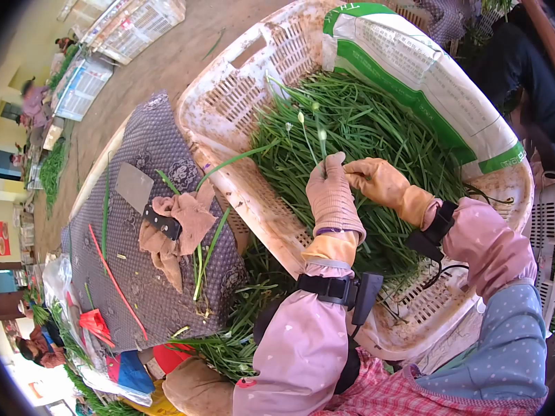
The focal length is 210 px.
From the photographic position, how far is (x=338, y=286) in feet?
0.735

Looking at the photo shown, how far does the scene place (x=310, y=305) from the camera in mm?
209

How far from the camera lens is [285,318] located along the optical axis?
21.3cm

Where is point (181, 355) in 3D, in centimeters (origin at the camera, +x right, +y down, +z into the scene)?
(-34.6, 52.3, 56.8)

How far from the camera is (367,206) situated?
451 mm

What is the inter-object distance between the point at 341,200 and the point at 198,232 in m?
0.202

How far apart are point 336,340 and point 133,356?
93.0 centimetres

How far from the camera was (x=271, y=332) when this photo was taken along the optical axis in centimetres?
20.7

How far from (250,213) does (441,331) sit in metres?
0.374

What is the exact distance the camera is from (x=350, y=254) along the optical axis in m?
0.244

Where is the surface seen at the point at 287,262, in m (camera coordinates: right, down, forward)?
(0.014, 0.079, 0.301)

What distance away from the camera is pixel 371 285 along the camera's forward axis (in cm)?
23.2

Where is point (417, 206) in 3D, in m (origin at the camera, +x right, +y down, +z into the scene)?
(0.207, -0.001, 0.269)

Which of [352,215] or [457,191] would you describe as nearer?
[352,215]

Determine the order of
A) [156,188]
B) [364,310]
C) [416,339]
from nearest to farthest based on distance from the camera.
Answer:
1. [364,310]
2. [416,339]
3. [156,188]

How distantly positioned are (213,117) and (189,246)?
13.17 inches

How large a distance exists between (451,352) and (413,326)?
1.632 ft

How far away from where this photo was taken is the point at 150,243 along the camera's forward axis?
30.1 cm

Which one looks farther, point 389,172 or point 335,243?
point 389,172

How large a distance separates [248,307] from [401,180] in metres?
0.378

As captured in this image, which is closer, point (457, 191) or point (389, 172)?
point (389, 172)

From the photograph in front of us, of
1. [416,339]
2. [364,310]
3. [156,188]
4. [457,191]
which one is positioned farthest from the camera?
[457,191]

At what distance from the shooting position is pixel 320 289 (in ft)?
0.731
